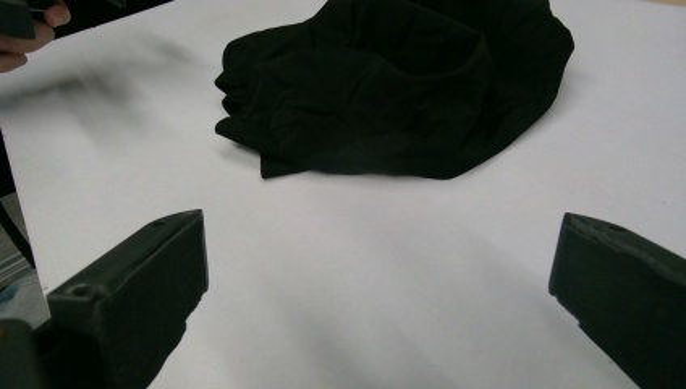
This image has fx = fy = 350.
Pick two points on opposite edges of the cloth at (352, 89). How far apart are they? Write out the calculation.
Actual size ≈ 23.9 cm
Edge pixels: (220, 89), (557, 89)
Apparent size = 557 − 220 = 337 px
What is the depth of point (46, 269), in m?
0.193
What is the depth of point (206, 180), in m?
0.223
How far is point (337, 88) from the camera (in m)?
0.210
